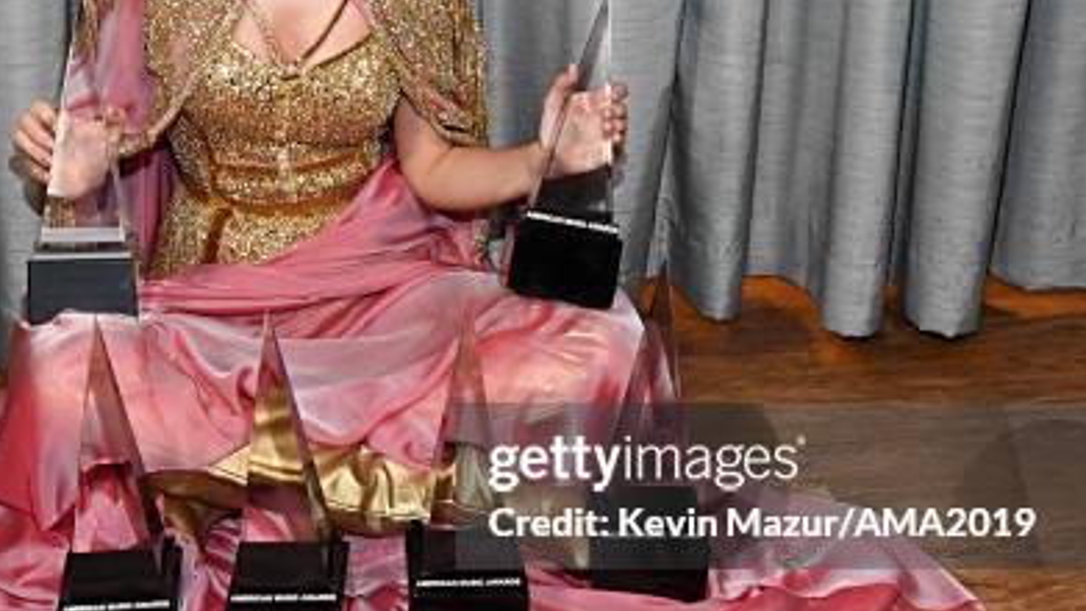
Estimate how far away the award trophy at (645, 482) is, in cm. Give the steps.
Endpoints: (664, 273), (631, 593)
Actual span ≈ 35.8 cm
Span in the image = sqrt((664 - 631)^2 + (593 - 273)^2) = 322 px
Focal length ≈ 1710 px
Distance from the camera = focal length * actual span / span in the image = 1710 * 35.8 / 322 = 190.1 cm
